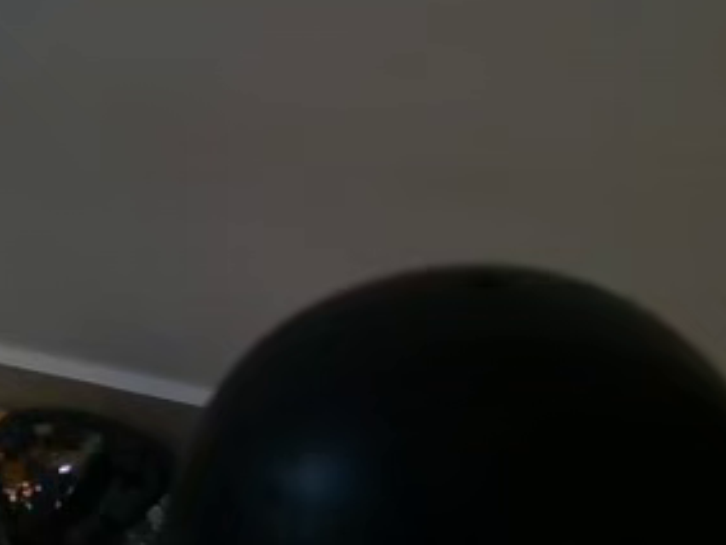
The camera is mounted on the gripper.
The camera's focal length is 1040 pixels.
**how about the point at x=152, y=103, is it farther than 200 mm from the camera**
yes

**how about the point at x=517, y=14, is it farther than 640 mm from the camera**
no

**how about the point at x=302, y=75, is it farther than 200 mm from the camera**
yes

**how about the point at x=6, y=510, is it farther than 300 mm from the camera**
yes

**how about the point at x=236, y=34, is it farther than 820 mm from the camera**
no

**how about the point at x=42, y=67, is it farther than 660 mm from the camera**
no

